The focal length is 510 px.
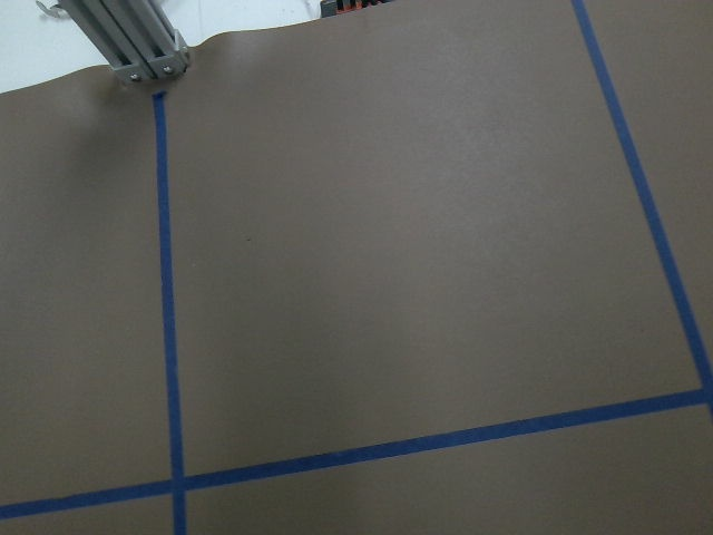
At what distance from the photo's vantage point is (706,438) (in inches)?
13.95

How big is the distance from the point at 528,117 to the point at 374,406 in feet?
0.90

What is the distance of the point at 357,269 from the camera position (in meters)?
0.42

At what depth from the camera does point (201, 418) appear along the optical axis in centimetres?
40.2

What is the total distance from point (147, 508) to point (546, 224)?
1.245ft

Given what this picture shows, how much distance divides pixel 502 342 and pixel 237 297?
0.708ft

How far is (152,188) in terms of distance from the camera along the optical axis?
0.47m

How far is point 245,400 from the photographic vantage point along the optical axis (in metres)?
0.40

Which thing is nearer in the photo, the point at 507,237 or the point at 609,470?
the point at 609,470

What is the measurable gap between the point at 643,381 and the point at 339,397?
22.2 cm

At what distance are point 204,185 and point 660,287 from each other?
1.260 ft

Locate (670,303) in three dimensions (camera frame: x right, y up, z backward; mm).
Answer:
(234, -29, -384)

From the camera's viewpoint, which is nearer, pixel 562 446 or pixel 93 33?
pixel 562 446

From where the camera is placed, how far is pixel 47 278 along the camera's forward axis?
455 mm

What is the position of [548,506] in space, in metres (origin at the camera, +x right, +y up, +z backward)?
(0.133, -0.167, -0.355)

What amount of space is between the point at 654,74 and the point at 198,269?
42.5cm

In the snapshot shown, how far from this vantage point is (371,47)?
48.4 centimetres

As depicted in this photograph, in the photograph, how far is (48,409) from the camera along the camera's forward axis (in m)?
0.42

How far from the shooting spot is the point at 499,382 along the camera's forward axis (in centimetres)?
38.2

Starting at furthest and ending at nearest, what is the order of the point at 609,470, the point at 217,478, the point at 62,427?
the point at 62,427 > the point at 217,478 > the point at 609,470

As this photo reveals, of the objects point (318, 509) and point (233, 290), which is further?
point (233, 290)

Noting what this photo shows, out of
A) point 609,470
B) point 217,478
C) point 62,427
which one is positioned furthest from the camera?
point 62,427

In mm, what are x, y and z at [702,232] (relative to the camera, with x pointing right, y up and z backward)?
(267, 26, -396)
